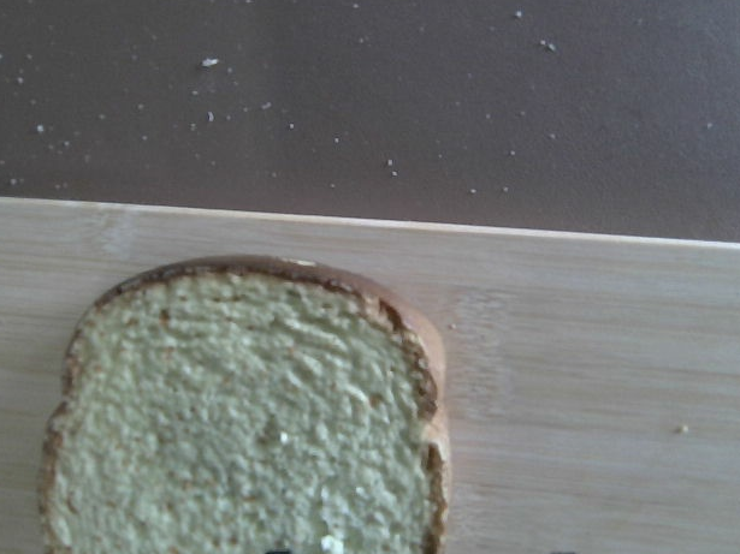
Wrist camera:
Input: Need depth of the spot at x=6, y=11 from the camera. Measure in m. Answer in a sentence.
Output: From the viewpoint of this photo, the spot at x=6, y=11 is 0.180 meters away.
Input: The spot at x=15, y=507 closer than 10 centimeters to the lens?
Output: No.
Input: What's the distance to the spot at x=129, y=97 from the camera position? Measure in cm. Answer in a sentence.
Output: The spot at x=129, y=97 lies at roughly 17.8 centimeters from the camera.
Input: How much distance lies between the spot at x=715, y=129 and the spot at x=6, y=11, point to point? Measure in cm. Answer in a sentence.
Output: The real-world distance between the spot at x=715, y=129 and the spot at x=6, y=11 is approximately 22.4 centimeters.
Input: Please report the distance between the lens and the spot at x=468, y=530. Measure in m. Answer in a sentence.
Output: The estimated depth of the spot at x=468, y=530 from the camera is 0.160 meters.
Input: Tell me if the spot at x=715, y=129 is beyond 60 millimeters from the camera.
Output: Yes.
